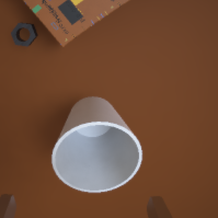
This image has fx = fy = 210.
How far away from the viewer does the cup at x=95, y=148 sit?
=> About 0.262 metres
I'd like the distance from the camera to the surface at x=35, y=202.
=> About 0.332 metres
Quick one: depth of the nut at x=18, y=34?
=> About 0.209 metres
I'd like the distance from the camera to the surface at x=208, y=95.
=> About 0.281 metres
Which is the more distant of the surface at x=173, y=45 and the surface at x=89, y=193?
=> The surface at x=89, y=193
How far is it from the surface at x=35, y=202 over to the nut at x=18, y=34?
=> About 0.289 metres
